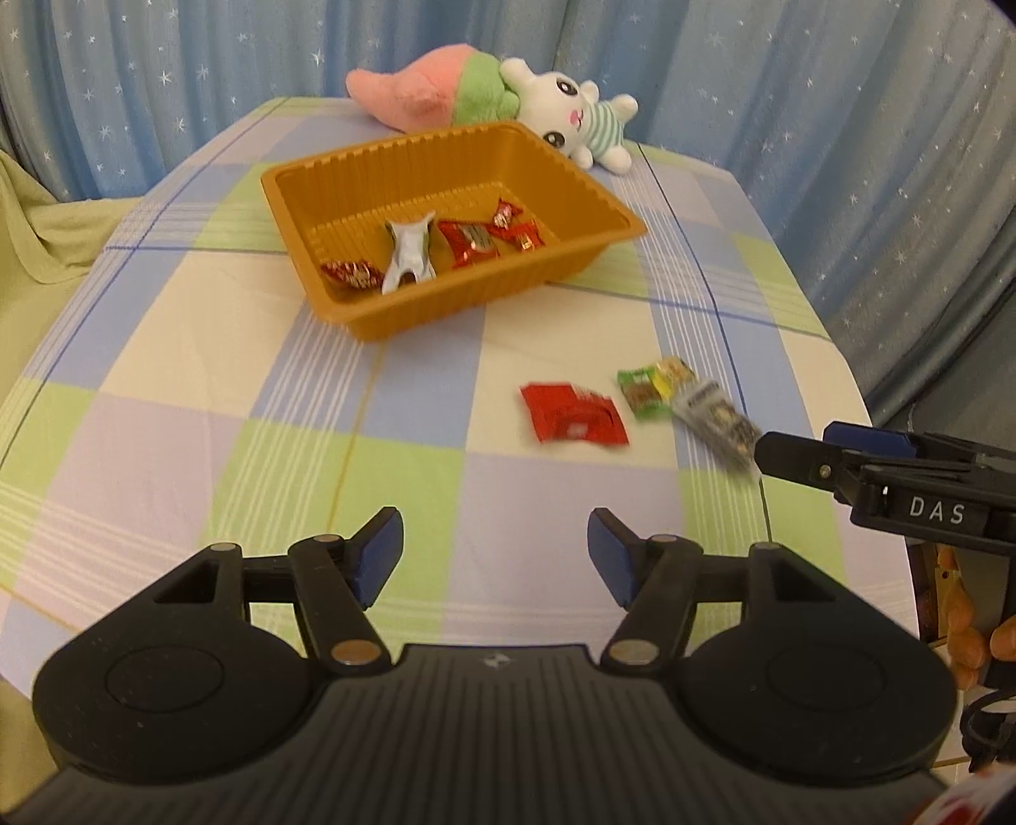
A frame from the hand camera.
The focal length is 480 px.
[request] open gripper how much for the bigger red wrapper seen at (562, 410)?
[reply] That'd be about 3.4 centimeters.
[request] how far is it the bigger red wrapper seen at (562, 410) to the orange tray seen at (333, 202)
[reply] Around 29.2 centimeters.
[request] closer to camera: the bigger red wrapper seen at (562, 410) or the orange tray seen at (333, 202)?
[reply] Pretty sure it's the bigger red wrapper.
